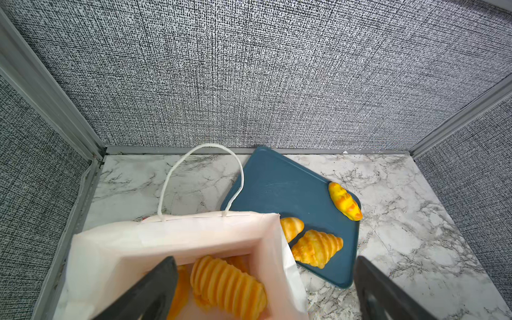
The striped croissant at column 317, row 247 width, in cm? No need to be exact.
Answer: 9 cm
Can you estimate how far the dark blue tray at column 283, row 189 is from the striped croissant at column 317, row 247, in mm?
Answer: 171 mm
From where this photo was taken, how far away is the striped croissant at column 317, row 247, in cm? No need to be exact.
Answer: 42 cm
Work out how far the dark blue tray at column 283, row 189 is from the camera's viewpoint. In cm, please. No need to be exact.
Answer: 53 cm
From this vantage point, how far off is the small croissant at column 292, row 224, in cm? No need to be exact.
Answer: 44 cm
